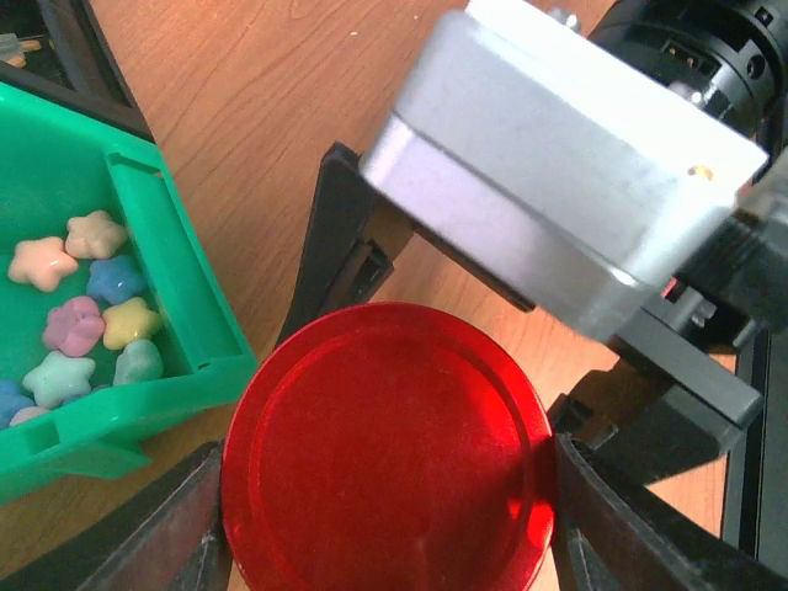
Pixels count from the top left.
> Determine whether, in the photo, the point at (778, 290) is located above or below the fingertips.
Above
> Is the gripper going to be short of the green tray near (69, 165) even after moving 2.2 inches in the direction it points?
Yes
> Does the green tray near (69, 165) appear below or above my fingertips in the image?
Above
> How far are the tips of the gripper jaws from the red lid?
Approximately 0.4 inches
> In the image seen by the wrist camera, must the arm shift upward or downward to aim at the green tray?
Up
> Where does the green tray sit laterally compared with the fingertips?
Left by 4.7 inches
